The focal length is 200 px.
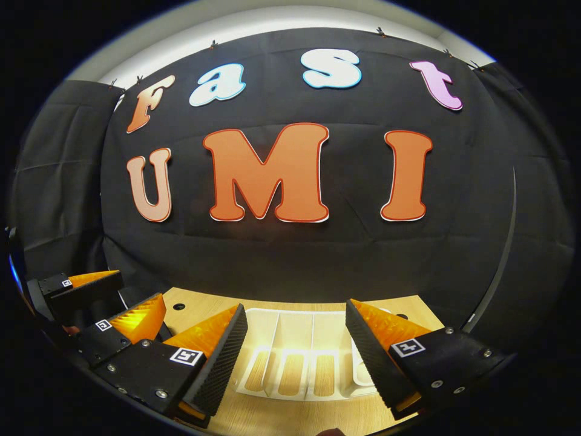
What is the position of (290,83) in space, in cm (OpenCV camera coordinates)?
(0.4, -45.7, 44.8)

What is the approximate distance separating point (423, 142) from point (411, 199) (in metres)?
0.207

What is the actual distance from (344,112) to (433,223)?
18.87 inches

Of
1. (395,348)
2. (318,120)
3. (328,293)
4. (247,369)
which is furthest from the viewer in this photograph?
(328,293)

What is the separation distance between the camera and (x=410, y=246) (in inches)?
21.73

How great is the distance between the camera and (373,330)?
91 mm

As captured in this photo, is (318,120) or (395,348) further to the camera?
(318,120)

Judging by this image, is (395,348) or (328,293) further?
(328,293)

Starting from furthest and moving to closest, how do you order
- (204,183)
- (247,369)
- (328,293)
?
(328,293) → (204,183) → (247,369)

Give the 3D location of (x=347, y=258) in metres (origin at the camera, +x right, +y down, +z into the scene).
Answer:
(0.182, 0.145, 0.591)

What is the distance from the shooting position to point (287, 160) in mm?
503

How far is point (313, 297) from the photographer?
666 mm

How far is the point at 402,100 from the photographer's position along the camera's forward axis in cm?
40.9

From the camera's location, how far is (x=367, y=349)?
0.082 metres

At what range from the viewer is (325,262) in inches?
23.79

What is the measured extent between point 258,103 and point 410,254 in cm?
73.0

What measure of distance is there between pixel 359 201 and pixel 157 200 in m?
0.698

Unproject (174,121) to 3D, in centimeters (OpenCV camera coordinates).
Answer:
(-40.6, -39.3, 51.7)

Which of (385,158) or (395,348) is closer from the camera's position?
(395,348)

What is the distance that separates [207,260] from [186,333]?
629 millimetres

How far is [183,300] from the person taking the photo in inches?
26.60

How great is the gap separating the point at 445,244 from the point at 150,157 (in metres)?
1.141

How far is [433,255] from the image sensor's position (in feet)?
1.810
